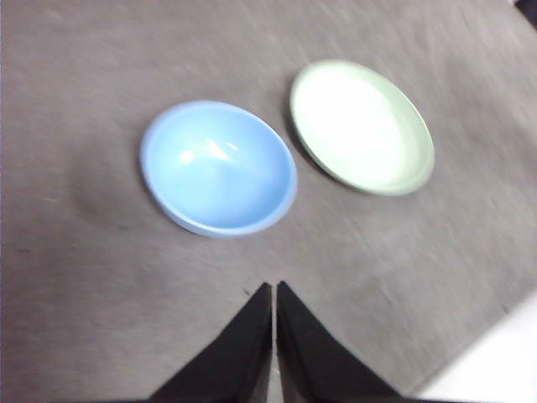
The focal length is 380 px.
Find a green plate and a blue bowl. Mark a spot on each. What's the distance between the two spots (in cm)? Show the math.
Green plate: at (362, 130), depth ≈ 50.1 cm
Blue bowl: at (219, 170), depth ≈ 38.7 cm
Difference in the image plane ≈ 18.2 cm
Depth difference = 50.1 - 38.7 = 11.4 cm
Distance = √(difference in the image plane² + depth difference²) = √(18.2² + 11.4²) = 21.5 cm
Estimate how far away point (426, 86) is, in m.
0.612
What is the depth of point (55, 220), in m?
0.319
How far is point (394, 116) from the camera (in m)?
0.528
